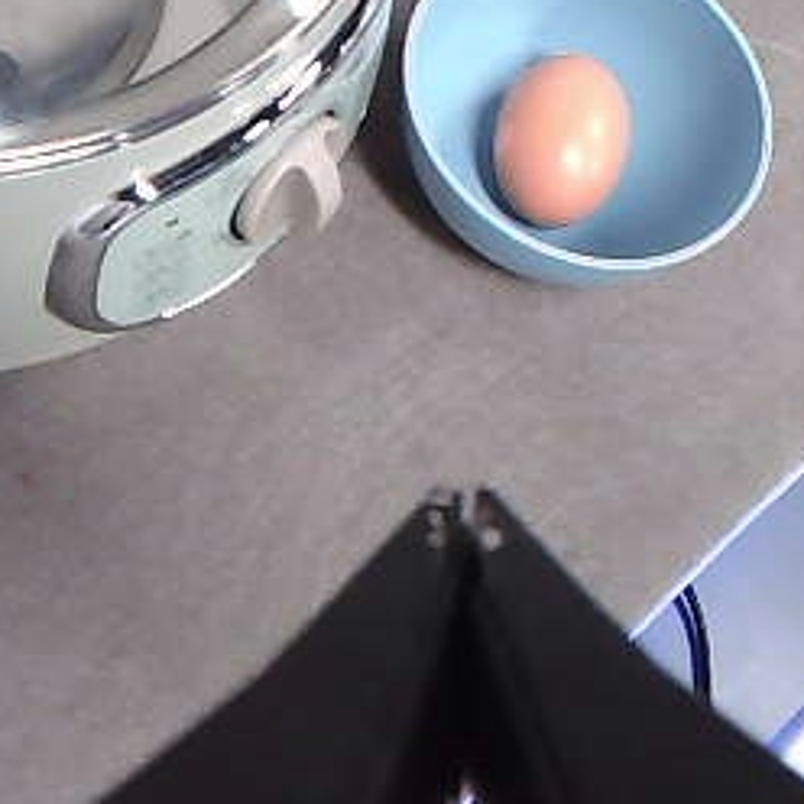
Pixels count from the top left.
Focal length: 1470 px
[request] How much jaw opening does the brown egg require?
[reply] approximately 4.3 centimeters
